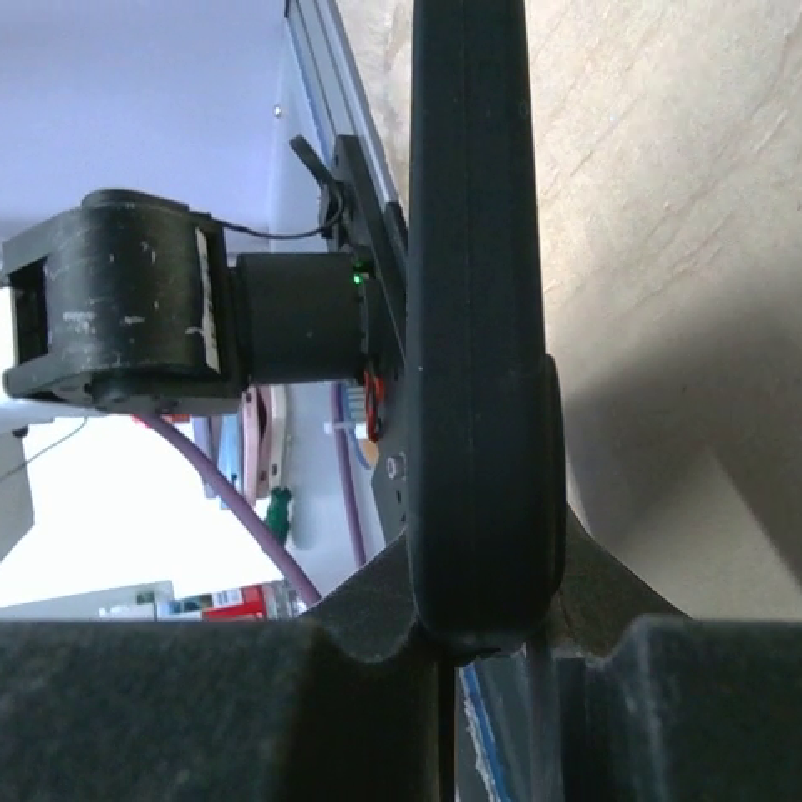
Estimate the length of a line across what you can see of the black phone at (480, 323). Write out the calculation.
Real size ≈ 1.3 cm
Edge pixels: (408, 326), (543, 322)
Apparent size = √((543 − 408)² + (326 − 322)²) = 135 px
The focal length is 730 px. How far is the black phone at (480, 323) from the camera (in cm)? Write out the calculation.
Depth = focal length × real size / apparent size = 730 × 1.3 / 135 = 7.0 cm
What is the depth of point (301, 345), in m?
0.325
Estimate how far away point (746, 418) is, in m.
0.147
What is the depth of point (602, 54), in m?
0.180
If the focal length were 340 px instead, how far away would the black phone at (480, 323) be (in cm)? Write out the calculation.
Depth = focal length × real size / apparent size = 340 × 1.3 / 135 = 3.3 cm
